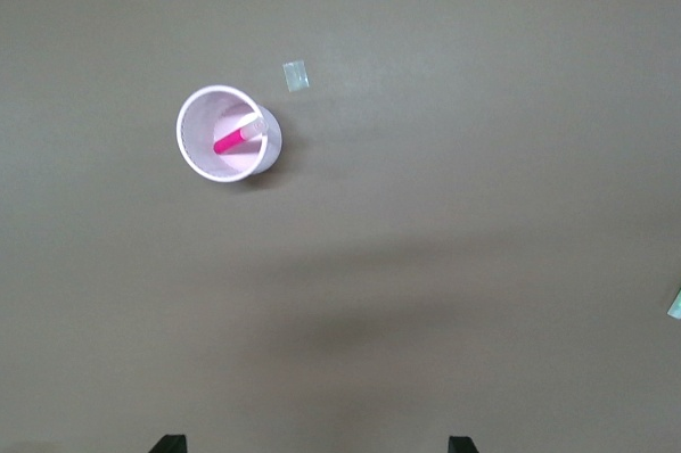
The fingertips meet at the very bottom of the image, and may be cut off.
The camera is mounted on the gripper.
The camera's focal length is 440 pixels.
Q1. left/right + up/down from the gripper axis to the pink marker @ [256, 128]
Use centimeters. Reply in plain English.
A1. To center the pink marker @ [256, 128] on the tool axis, the gripper moves 7.8 cm to the left and 18.3 cm up.

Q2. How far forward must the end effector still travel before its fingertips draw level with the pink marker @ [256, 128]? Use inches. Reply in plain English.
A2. The approach depth from the fingertips to the pink marker @ [256, 128] is about 10.9 in.

